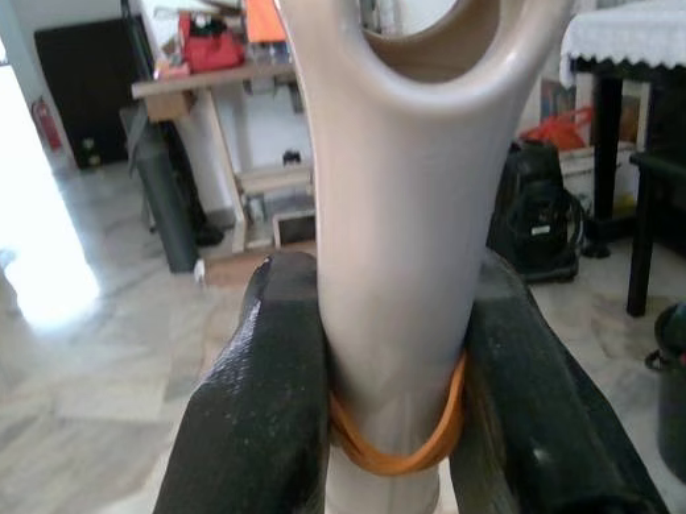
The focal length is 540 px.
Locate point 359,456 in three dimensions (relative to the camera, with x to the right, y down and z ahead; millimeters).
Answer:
(2, 28, 77)

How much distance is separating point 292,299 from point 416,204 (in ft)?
0.08

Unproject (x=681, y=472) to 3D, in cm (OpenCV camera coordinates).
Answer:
(59.7, 38.0, 95.5)

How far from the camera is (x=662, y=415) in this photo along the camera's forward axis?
38.07 inches

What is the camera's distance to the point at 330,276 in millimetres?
66

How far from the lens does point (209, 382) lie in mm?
67

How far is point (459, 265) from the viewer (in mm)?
63

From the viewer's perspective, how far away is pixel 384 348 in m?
0.07

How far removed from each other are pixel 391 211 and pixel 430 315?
1.5cm

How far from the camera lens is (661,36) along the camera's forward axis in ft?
3.85

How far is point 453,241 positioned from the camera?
6.1 cm

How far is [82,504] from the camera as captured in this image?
1100 mm

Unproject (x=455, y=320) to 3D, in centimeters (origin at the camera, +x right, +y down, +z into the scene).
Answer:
(1.4, 0.8, 6.7)

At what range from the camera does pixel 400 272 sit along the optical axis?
0.06 metres

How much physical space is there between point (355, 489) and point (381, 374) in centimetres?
3.0
